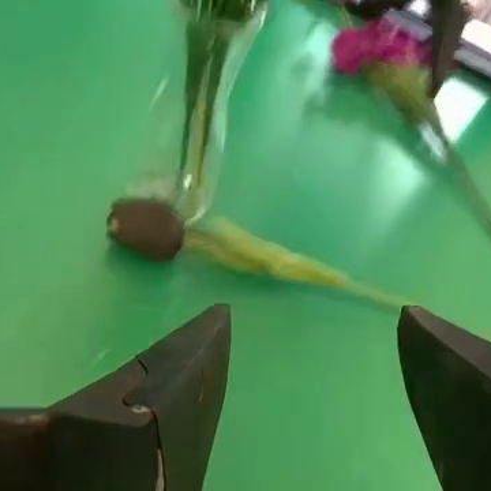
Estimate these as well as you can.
**would the dark tulip bud be more than 26 millimeters across**
yes

**How far away from the viewer does the dark tulip bud sit in mm?**
roughly 262 millimeters

